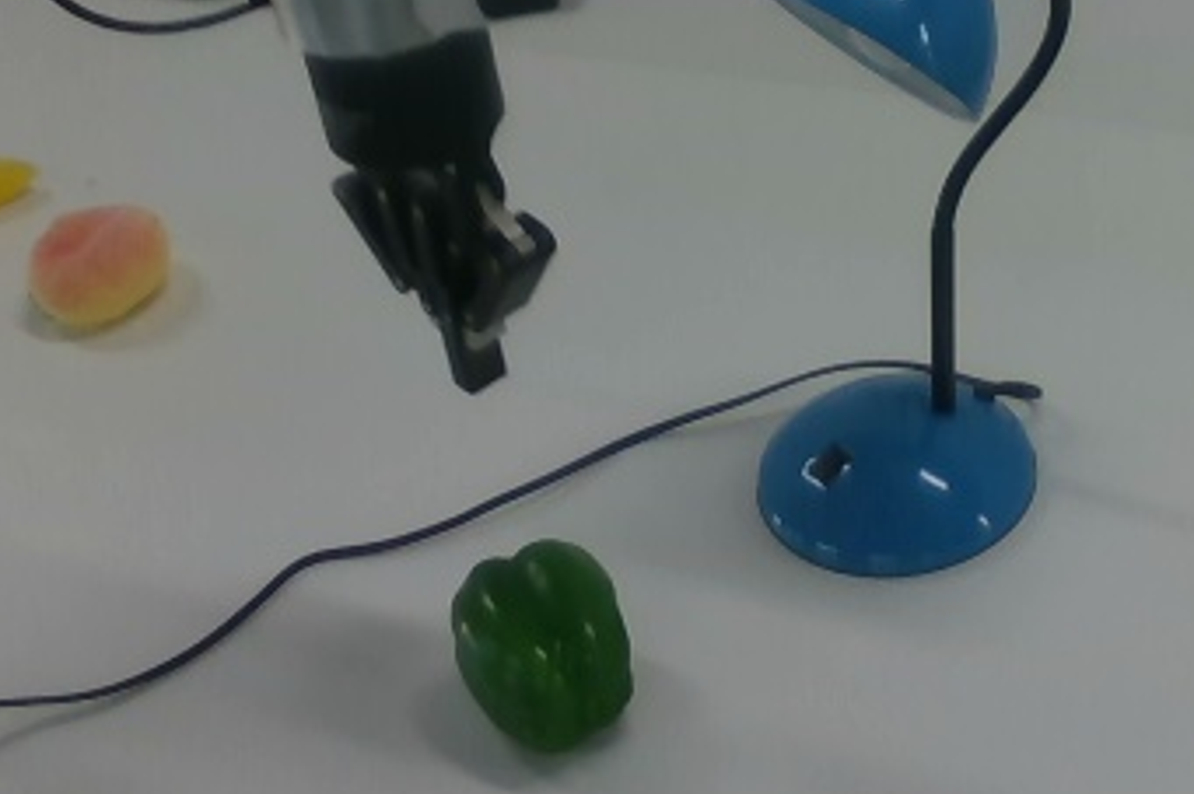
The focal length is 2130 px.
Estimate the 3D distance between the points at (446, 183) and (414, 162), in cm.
2.0
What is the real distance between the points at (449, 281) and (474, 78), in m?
0.10
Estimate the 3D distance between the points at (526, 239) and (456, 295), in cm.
5.7
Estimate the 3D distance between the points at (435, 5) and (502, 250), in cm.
10.7
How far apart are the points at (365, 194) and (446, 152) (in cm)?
9.5
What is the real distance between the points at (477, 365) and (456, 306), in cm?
3.7
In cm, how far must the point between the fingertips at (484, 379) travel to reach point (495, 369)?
1.7
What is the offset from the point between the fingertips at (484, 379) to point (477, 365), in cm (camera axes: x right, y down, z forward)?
-0.1, -0.8, -1.7
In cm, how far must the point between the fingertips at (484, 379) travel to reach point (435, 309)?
4.5
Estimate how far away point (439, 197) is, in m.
0.87
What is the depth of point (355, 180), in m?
0.93
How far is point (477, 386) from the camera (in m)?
0.93
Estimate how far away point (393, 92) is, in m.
0.83
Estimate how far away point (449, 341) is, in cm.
92.4
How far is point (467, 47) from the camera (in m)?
0.84
